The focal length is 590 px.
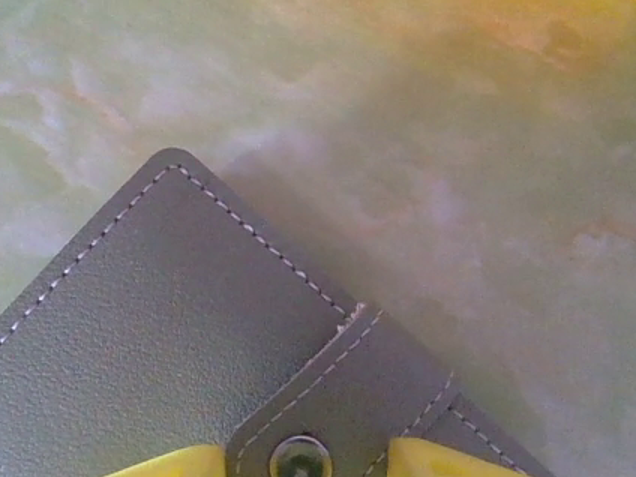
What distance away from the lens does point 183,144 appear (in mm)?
113

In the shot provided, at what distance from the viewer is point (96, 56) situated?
0.370 ft

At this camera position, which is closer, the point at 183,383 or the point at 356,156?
the point at 183,383

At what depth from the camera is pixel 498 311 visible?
117mm

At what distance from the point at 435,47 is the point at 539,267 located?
0.161 feet

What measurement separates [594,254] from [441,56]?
50 millimetres

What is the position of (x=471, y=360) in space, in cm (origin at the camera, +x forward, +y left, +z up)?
(11.6, -3.0, -2.4)

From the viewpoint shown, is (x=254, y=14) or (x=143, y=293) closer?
(x=143, y=293)

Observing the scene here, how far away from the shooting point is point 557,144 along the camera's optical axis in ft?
0.394

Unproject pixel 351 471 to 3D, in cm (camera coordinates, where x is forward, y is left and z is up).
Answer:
(9.1, -0.5, -3.6)

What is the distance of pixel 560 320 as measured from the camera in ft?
0.387

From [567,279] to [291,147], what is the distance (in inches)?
2.41

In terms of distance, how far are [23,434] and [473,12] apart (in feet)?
0.375

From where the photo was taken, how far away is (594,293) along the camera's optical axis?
11.9 centimetres

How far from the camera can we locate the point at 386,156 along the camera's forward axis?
117mm

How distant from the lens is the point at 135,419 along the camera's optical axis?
0.307ft

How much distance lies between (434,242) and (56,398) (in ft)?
0.242

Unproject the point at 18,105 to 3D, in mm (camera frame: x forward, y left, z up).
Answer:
(111, 58, 26)

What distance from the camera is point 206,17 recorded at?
11.5 centimetres
